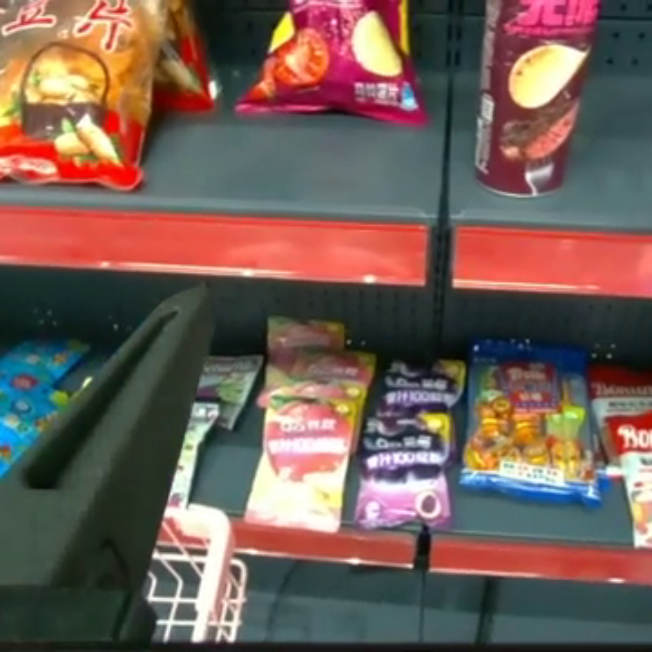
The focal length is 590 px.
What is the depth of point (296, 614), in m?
0.974
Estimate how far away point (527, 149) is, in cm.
38.7
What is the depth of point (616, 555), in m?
0.648
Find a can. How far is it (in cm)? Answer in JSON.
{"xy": [536, 29], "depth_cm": 34.0}
